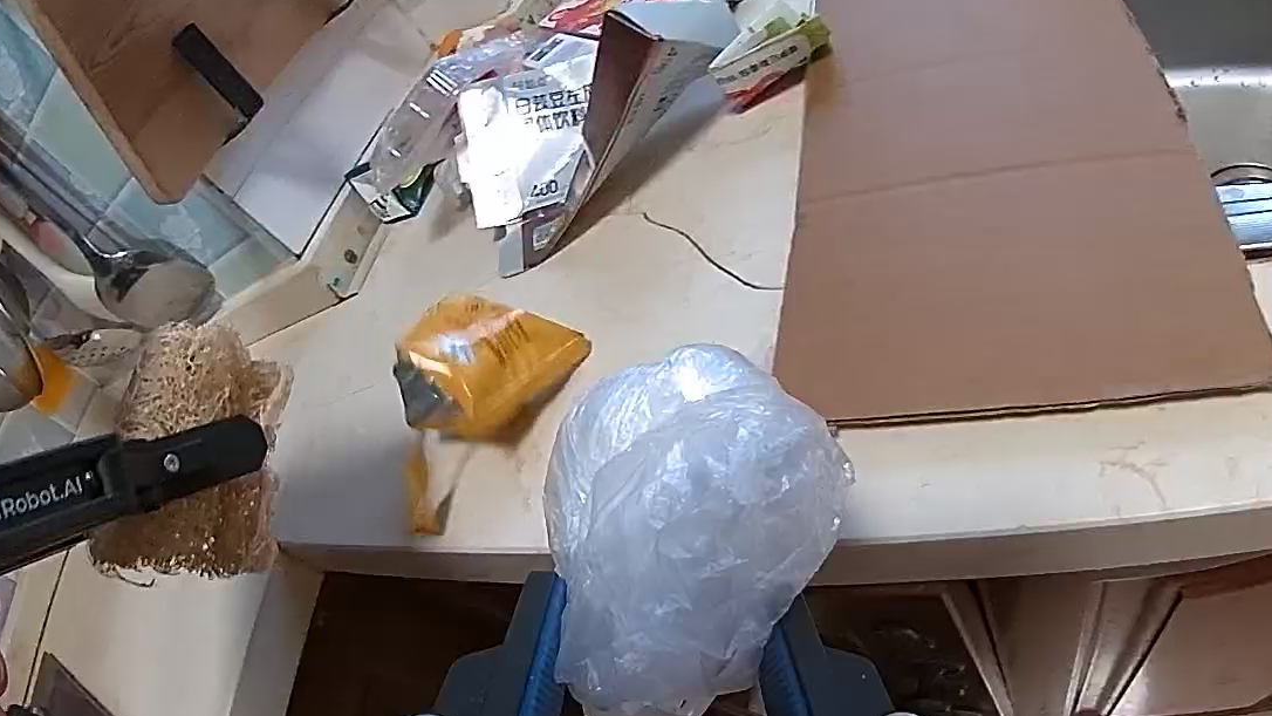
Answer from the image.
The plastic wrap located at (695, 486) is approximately 4.6 cm in width.
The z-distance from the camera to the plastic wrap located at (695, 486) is 11.0 cm.
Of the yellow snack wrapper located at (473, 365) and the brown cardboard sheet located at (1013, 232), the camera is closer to the brown cardboard sheet.
